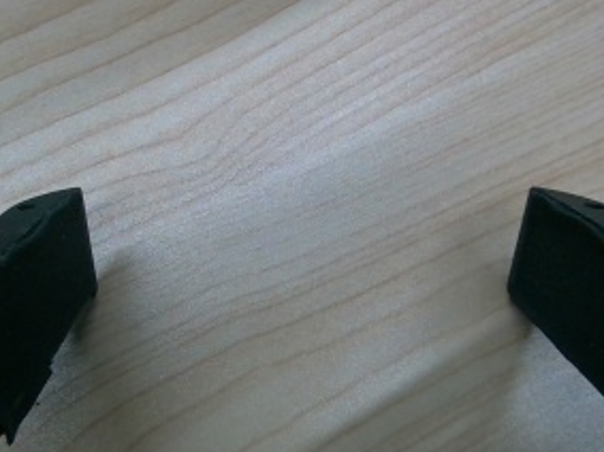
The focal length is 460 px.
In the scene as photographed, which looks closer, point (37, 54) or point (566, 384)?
point (566, 384)

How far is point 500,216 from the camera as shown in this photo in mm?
115

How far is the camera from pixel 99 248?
10.4 centimetres

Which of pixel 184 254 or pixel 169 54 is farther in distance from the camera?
pixel 169 54

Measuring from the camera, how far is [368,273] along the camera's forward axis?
0.107m

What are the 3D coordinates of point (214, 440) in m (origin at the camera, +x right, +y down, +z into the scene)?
(-0.018, 0.043, 0.092)

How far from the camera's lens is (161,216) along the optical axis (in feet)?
0.354

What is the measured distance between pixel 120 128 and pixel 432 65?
0.283ft

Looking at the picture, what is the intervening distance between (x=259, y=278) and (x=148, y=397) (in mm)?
34

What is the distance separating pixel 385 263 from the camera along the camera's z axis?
0.108 metres

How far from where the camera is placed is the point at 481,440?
0.314ft

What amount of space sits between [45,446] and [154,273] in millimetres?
40

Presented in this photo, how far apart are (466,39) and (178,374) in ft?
0.388

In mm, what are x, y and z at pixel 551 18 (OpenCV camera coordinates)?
(73, -61, 140)

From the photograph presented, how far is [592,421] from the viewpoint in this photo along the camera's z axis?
0.324 ft

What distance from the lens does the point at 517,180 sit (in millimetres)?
119

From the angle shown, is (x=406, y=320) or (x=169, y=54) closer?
(x=406, y=320)

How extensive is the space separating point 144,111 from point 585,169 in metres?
0.114

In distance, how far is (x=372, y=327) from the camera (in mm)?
102

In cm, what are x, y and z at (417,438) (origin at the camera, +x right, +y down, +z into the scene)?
(2.3, 4.3, 9.5)

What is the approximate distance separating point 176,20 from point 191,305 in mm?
83
